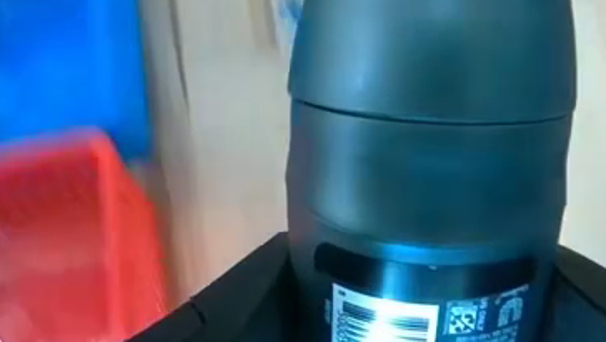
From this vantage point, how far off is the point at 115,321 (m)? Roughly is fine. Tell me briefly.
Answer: About 0.16 metres.
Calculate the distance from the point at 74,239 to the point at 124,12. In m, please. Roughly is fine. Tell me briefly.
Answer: Best guess: 0.09 metres.
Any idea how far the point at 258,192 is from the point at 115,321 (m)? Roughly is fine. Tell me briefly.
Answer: About 0.08 metres.
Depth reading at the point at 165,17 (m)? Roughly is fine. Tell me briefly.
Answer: 0.25 metres or so.
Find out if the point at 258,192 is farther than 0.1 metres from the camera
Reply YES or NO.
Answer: YES
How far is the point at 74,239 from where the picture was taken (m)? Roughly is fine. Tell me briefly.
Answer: About 0.23 metres from the camera.
